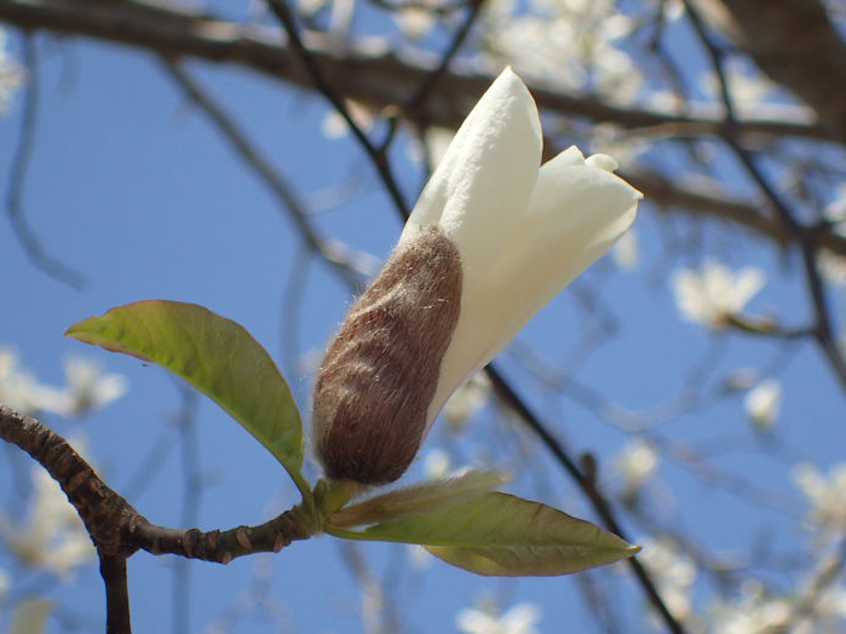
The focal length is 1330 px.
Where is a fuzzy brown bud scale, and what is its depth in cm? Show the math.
Pixel: (387, 363)
Opposite edges: (344, 477), (438, 228)
Apparent size = √((438 − 344)² + (477 − 228)²) = 266 px
Real size ≈ 3.0 cm
Distance from the camera = focal length × real size / apparent size = 1330 × 3.0 / 266 = 15.0 cm
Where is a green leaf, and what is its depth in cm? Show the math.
Pixel: (502, 537)
Opposite edges: (328, 528), (638, 549)
Apparent size = √((638 − 328)² + (549 − 528)²) = 311 px
Real size ≈ 3.5 cm
Distance from the camera = focal length × real size / apparent size = 1330 × 3.5 / 311 = 15.0 cm
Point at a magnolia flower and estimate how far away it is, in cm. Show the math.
Pixel: (462, 280)
Opposite edges: (324, 472), (568, 149)
Apparent size = √((568 − 324)² + (472 − 149)²) = 405 px
Real size ≈ 4.6 cm
Distance from the camera = focal length × real size / apparent size = 1330 × 4.6 / 405 = 15.1 cm
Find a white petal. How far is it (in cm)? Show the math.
Pixel: (537, 261)
Opposite edges: (429, 421), (608, 172)
Apparent size = √((608 − 429)² + (421 − 172)²) = 307 px
Real size ≈ 3.6 cm
Distance from the camera = focal length × real size / apparent size = 1330 × 3.6 / 307 = 15.6 cm
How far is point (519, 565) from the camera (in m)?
0.15
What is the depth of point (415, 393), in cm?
15.0
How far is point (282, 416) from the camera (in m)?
0.15
